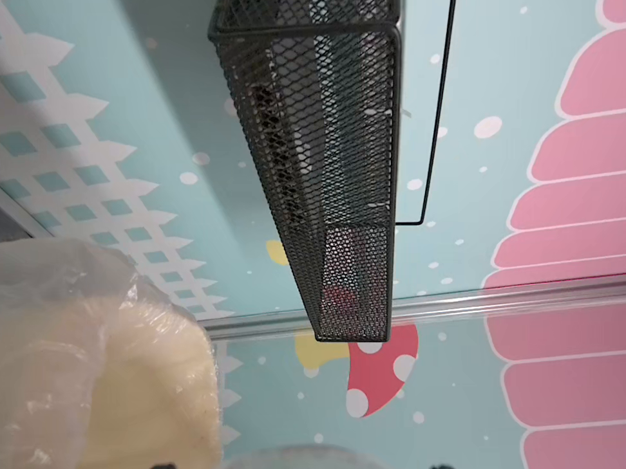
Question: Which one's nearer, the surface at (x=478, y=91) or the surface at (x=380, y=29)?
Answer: The surface at (x=380, y=29).

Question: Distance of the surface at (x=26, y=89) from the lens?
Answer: About 41 cm.

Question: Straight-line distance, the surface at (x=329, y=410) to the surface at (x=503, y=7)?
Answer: About 62 cm.

